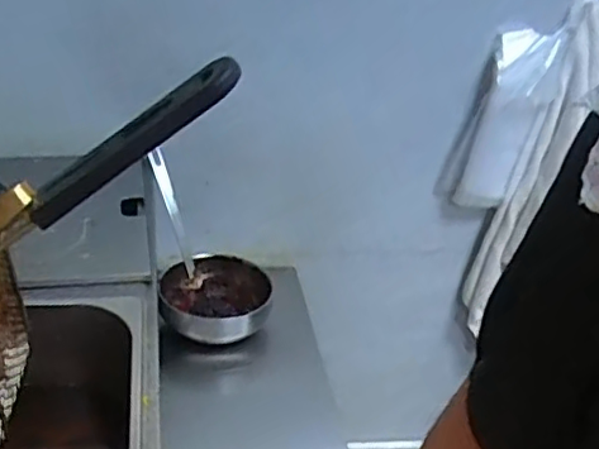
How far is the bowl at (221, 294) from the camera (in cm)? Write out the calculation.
Endpoints: (159, 300), (271, 300)
Real size ≈ 13.9 cm
Apparent size = 271 − 159 = 112 px
Focal length ≈ 730 px
Distance from the camera = focal length × real size / apparent size = 730 × 13.9 / 112 = 90.6 cm
